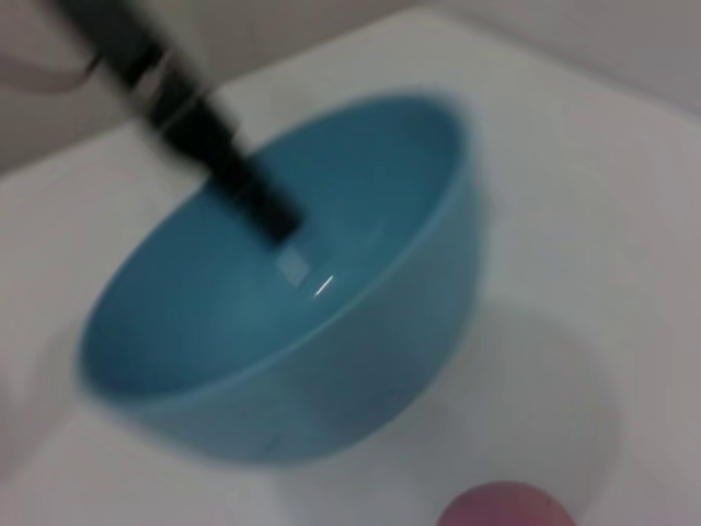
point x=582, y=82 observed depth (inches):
20.2
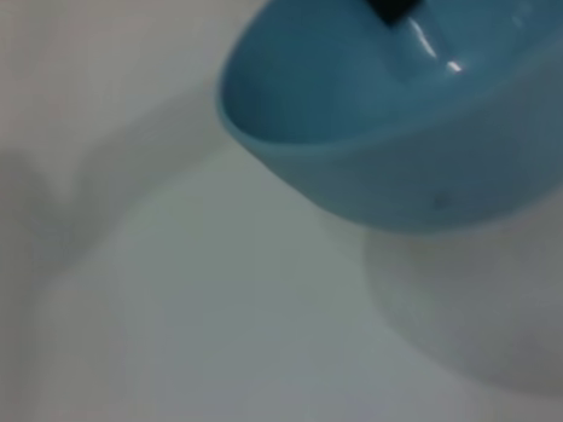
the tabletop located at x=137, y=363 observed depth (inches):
12.5
